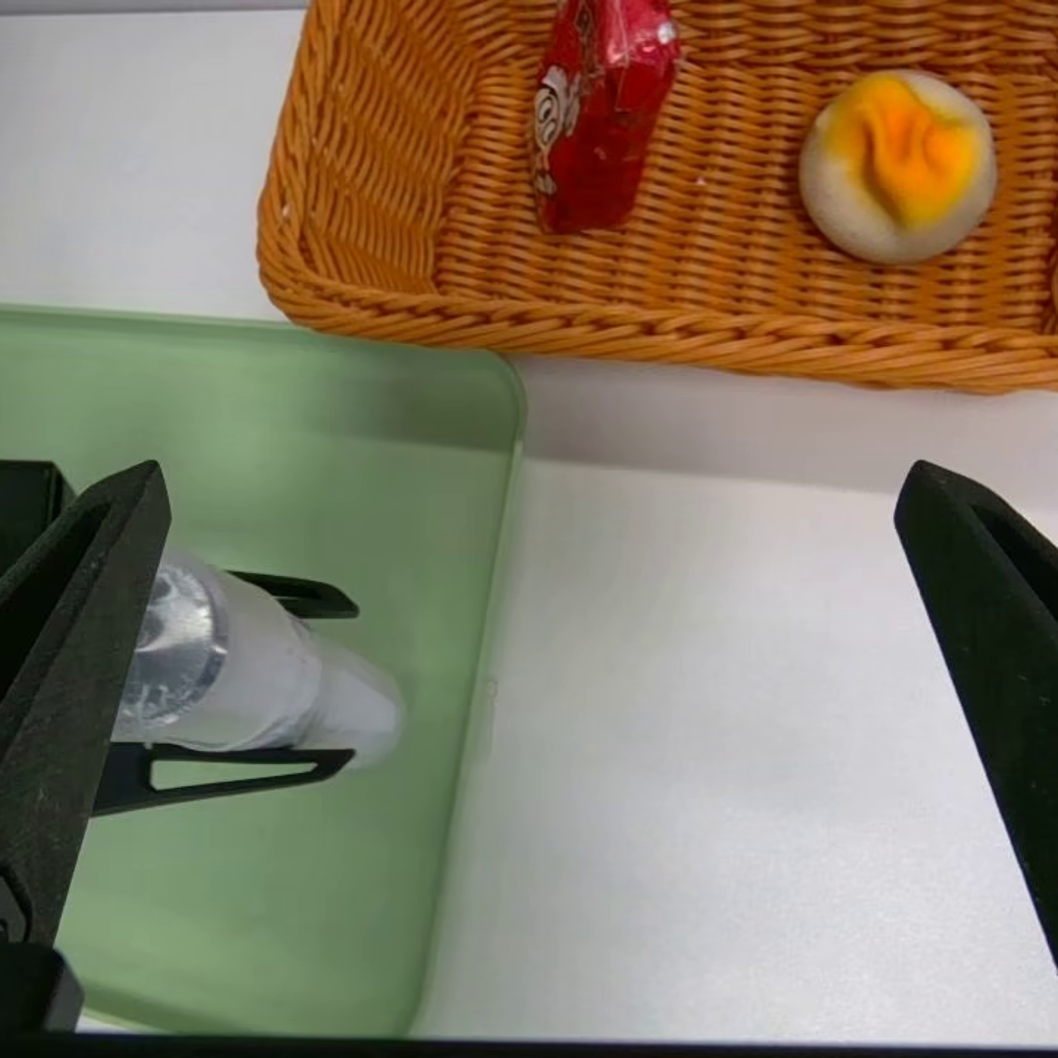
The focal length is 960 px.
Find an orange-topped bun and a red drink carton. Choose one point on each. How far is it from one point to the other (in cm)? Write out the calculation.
Orange-topped bun: at (894, 147), depth ~ 31.4 cm
Red drink carton: at (594, 88), depth ~ 29.0 cm
Offset across the image ~ 10.3 cm
Depth offset = 31.4 - 29.0 = 2.4 cm
Straight-line distance = sqrt(offset across the image**2 + depth offset**2) = sqrt(10.3**2 + 2.4**2) = 10.6 cm
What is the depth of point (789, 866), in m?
0.310
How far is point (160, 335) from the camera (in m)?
0.414
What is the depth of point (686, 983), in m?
0.307
